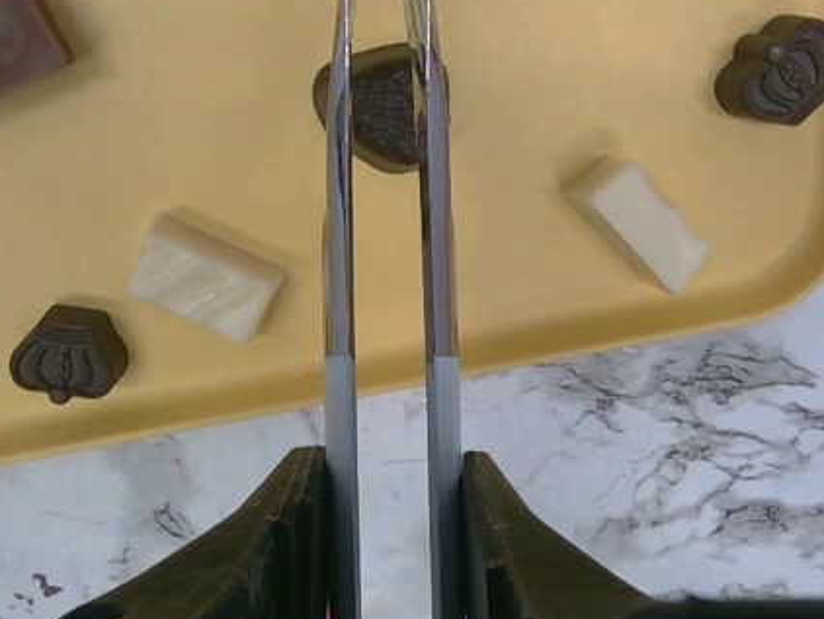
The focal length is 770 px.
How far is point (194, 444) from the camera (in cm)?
22.7
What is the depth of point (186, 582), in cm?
8.4
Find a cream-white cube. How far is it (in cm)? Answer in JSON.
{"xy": [192, 272], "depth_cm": 19.0}
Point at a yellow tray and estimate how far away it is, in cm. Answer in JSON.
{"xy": [596, 12], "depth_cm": 18.9}
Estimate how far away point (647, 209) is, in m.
0.19
